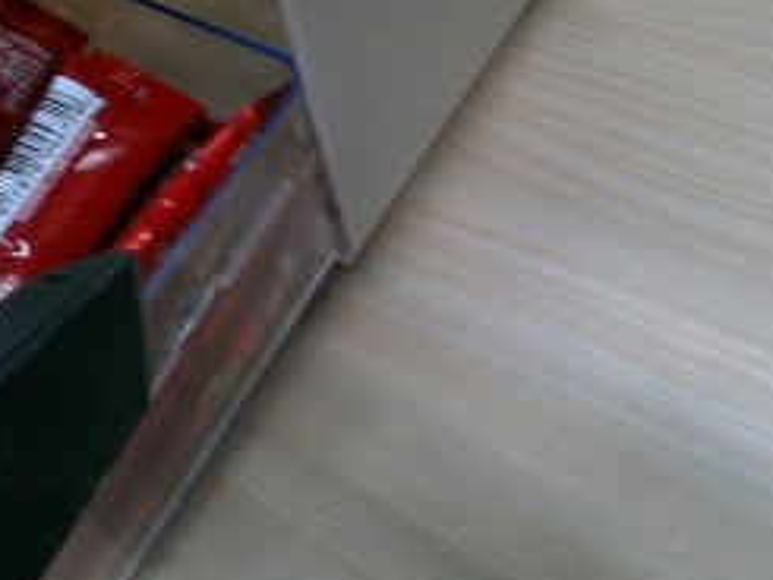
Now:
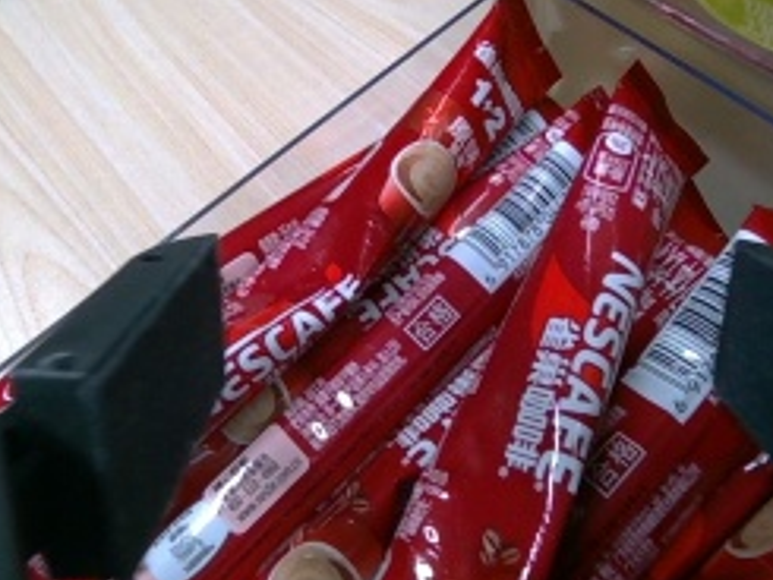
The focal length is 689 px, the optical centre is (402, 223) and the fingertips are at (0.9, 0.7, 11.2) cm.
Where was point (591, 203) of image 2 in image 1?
out of view
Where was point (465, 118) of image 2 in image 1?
out of view
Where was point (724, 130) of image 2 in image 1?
[81, 4]
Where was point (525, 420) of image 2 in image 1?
out of view
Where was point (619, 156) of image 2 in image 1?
out of view
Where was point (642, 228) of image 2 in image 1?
out of view
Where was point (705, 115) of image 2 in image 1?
out of view
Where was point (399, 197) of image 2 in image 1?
out of view
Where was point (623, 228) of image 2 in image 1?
out of view
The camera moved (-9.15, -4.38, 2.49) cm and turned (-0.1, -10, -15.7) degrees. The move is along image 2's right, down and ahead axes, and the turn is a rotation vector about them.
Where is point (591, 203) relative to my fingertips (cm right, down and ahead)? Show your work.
Match in image 1: out of view, so can't triangulate
Depth ≈ 11.6 cm
Right of the camera = (x - centre x) · depth / focal length = (591 - 402) · 11.6 / 689 = 3.2 cm
Down from the camera = (y - centre y) · depth / focal length = (203 - 223) · 11.6 / 689 = -0.3 cm
From the fingertips = (right, down, depth) - fingertips = (3.2, -0.3, 11.6) - (0.9, 0.7, 11.2) = (2.3, -1.0, 0.4) cm
Between the fingers? maybe
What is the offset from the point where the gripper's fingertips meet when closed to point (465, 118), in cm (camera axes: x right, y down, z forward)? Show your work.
Match in image 1: out of view, so can't triangulate
Depth ≈ 14.0 cm
Right of the camera = (x - centre x) · depth / focal length = (465 - 402) · 14.0 / 689 = 1.3 cm
Down from the camera = (y - centre y) · depth / focal length = (118 - 223) · 14.0 / 689 = -2.1 cm
From the fingertips = (right, down, depth) - fingertips = (1.3, -2.1, 14.0) - (0.9, 0.7, 11.2) = (0.4, -2.8, 2.8) cm
Between the fingers? no
